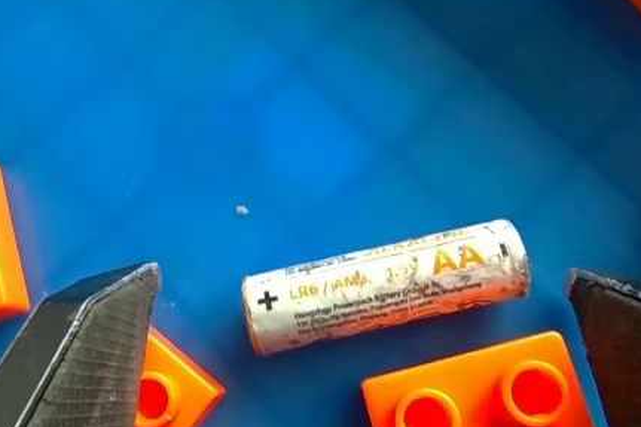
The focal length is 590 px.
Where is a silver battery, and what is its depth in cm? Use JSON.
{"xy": [348, 295], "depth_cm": 10.2}
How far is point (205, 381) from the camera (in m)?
0.104
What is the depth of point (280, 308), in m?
0.102
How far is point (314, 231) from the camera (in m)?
0.118
